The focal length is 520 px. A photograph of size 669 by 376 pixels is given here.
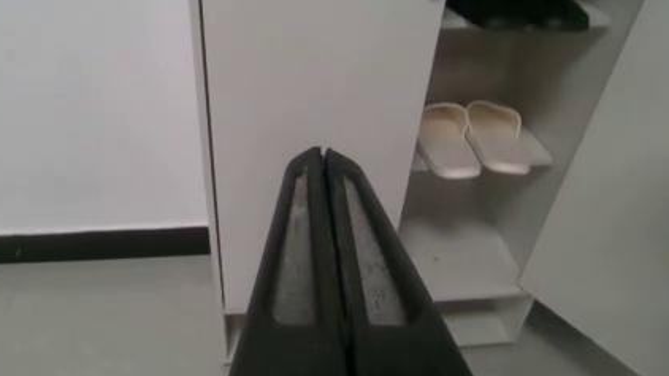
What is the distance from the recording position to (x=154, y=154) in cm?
78.1

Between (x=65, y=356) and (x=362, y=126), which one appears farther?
(x=65, y=356)

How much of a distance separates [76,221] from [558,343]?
80.4cm

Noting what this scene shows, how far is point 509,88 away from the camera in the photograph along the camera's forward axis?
80.1cm

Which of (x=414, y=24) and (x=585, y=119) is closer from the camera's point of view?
(x=414, y=24)

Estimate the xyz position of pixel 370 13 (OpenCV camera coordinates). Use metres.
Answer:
(0.029, -0.153, 0.462)

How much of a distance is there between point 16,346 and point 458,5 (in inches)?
30.45

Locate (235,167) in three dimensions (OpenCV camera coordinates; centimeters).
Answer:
(-10.3, -2.1, 52.6)

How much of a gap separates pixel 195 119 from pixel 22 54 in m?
0.245

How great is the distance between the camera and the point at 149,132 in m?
0.757

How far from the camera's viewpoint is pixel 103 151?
2.499 feet

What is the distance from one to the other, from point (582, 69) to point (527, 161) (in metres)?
0.121

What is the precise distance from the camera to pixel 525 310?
2.569 ft

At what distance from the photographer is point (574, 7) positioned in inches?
22.26

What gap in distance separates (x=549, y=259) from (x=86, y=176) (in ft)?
2.230

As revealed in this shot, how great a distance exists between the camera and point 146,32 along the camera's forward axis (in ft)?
2.195

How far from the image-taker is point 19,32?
0.636m

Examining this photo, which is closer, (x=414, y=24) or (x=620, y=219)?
(x=414, y=24)

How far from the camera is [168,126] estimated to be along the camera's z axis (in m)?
0.758

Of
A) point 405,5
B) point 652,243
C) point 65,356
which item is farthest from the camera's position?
point 65,356

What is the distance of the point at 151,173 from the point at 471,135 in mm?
481

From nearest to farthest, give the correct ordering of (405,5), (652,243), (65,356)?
(405,5)
(652,243)
(65,356)

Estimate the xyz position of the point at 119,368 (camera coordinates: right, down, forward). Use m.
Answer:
(-0.319, 0.267, 0.738)
